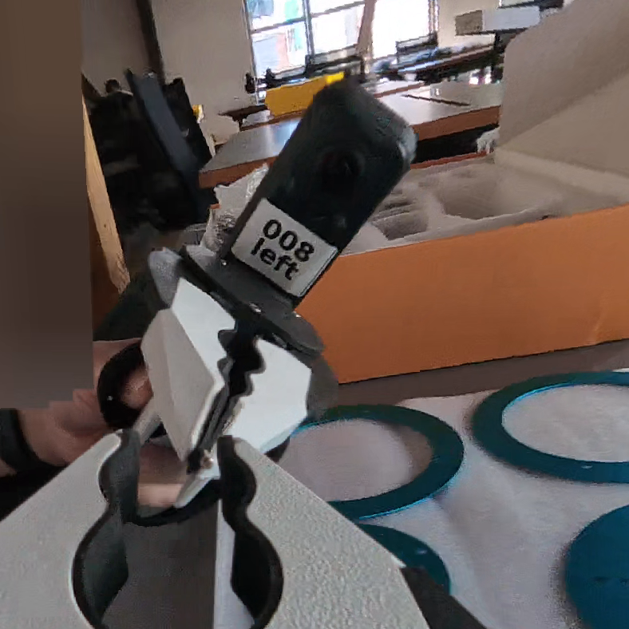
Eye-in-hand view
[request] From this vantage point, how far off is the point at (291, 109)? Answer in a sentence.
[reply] The camera is 3307 millimetres from the point at (291, 109).
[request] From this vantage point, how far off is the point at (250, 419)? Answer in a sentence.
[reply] The camera is 182 millimetres from the point at (250, 419).
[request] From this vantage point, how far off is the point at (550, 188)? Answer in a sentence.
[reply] The camera is 589 millimetres from the point at (550, 188).
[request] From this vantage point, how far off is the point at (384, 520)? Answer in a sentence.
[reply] The camera is 294 millimetres from the point at (384, 520).
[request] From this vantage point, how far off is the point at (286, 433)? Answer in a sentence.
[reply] The camera is 204 millimetres from the point at (286, 433).
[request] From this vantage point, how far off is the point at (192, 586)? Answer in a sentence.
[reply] The camera is 261 millimetres from the point at (192, 586).
